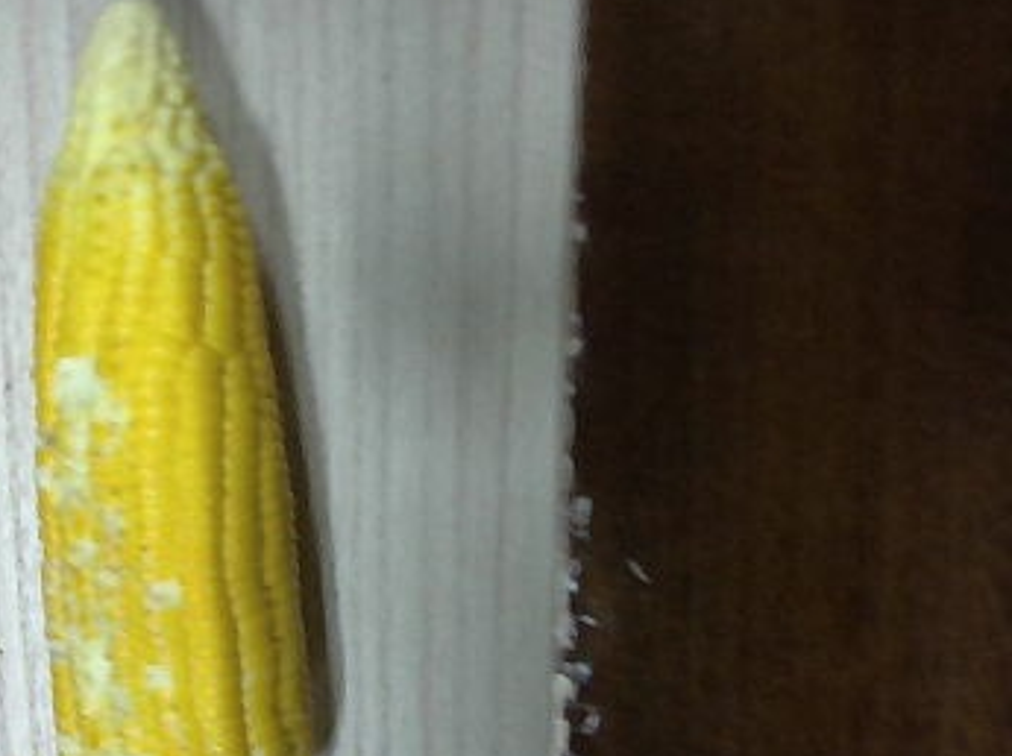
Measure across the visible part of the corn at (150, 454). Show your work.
True size ~ 4.7 cm
Edges: (38, 465), (283, 443)
Apparent size = sqrt((283 - 38)**2 + (465 - 443)**2) = 246 px
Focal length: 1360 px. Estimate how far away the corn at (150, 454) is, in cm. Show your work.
Distance from the camera = focal length * true size / apparent size = 1360 * 4.7 / 246 = 26.0 cm
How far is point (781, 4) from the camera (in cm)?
20.5
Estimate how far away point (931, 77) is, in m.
0.209
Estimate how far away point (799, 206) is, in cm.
21.0
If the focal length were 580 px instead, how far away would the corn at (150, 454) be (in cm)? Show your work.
Distance from the camera = focal length * true size / apparent size = 580 * 4.7 / 246 = 11.1 cm
